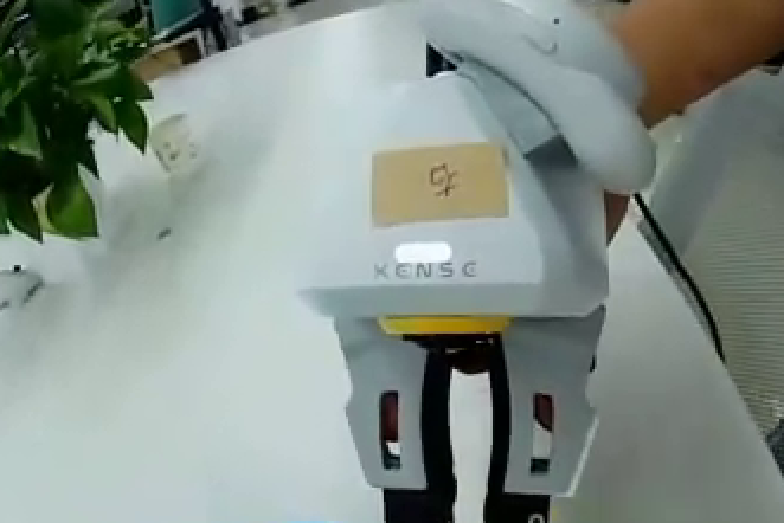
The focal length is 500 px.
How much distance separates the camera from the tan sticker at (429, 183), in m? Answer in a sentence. Seen from the camera, the tan sticker at (429, 183) lies at a depth of 0.090 m.
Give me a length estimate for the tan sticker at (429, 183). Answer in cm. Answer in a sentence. Judging from the image, the tan sticker at (429, 183) is about 2.5 cm long.
